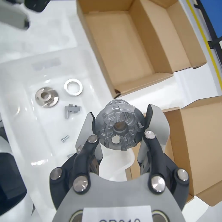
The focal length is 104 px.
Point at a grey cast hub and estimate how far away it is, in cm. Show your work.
Location: (118, 129)
Edge pixels: (103, 144), (136, 108)
Size in the image = sqrt((136 - 103)^2 + (144 - 108)^2) = 49 px
Real size ≈ 5.4 cm
Distance = focal length * real size / size in the image = 104 * 5.4 / 49 = 11.5 cm
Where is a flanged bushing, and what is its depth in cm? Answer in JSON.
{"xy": [47, 96], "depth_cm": 26.7}
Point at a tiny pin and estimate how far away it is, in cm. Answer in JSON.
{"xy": [64, 138], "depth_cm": 27.8}
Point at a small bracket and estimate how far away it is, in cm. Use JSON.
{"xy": [72, 111], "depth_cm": 29.2}
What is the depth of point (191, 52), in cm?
44.2
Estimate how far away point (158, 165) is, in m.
0.067
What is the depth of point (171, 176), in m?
0.070
